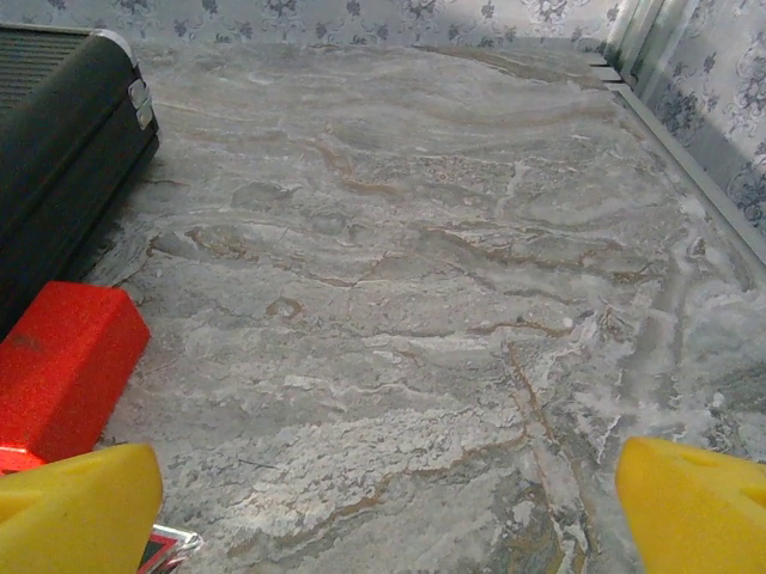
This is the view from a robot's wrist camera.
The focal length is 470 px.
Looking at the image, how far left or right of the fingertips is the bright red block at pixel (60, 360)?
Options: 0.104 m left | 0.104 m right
0.104 m left
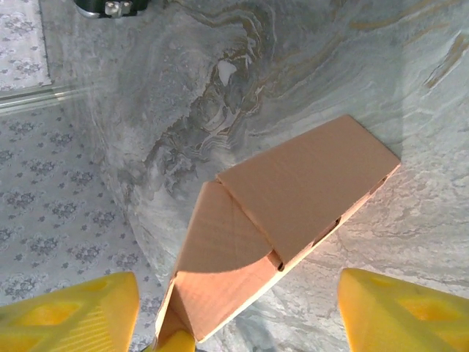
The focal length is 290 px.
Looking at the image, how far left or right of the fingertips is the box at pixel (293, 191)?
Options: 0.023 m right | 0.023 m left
0.023 m right
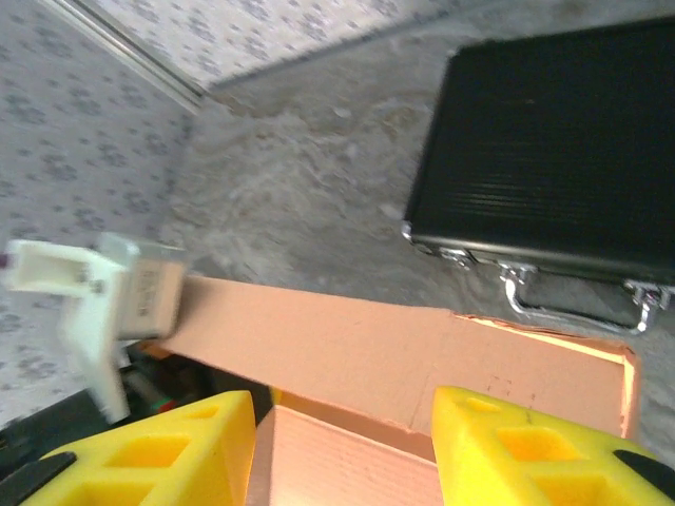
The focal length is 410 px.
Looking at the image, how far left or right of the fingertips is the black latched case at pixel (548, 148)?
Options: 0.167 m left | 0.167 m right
0.167 m right
